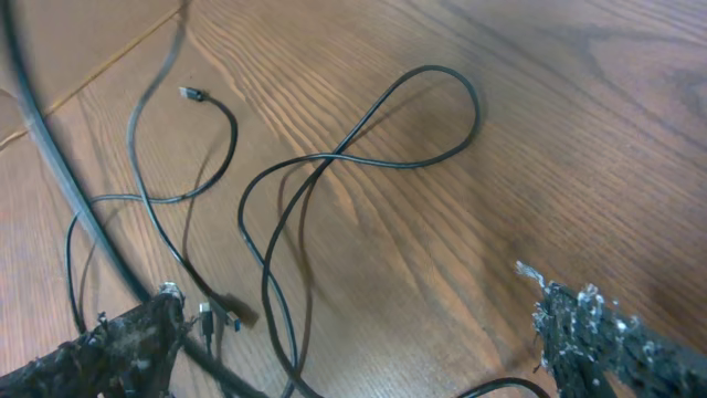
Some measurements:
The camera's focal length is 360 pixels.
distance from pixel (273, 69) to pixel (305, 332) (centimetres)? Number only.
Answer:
30.6
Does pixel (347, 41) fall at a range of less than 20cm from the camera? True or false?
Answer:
false
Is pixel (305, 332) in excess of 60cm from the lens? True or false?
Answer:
false
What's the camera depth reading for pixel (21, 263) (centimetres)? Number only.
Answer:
41.6
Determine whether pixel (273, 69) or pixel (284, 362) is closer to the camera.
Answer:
pixel (284, 362)
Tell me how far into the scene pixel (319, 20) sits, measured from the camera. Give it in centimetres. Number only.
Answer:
44.2
